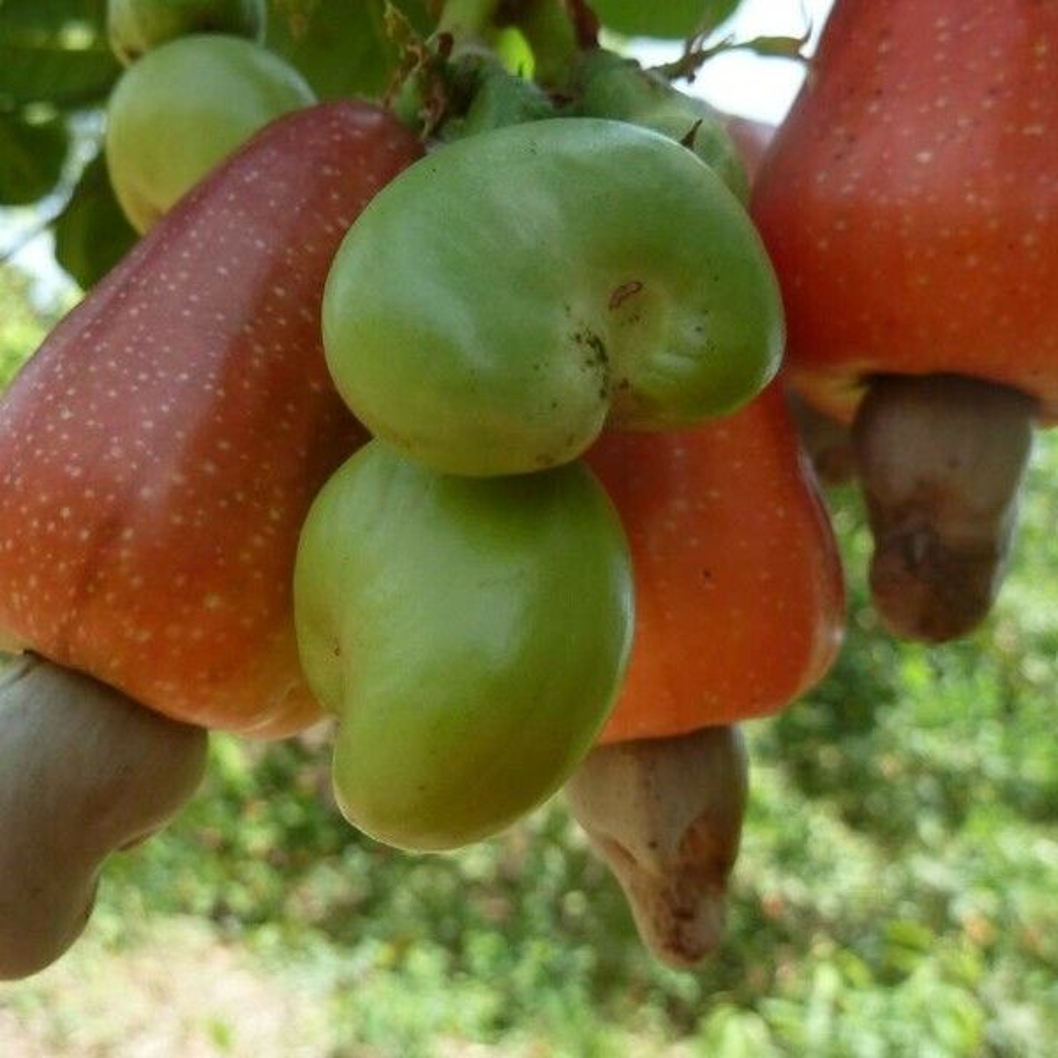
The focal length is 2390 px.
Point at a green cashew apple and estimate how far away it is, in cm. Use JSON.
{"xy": [549, 298], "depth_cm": 22.4}
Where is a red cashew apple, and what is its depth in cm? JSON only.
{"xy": [704, 655], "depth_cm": 29.0}
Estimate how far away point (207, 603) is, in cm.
26.2
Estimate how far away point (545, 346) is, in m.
0.223
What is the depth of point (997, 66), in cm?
27.6
